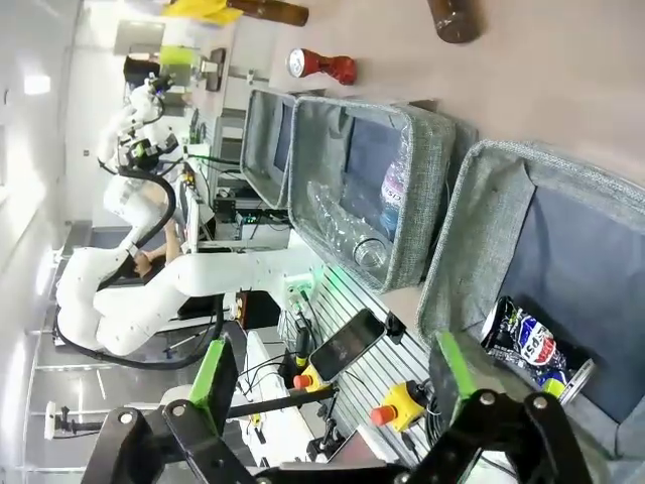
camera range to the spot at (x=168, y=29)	454.3 centimetres
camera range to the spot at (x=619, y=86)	23.2 centimetres
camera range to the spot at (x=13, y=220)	271.4 centimetres
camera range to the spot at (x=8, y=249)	260.3 centimetres
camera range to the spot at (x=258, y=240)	297.8 centimetres
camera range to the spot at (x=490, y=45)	35.8 centimetres
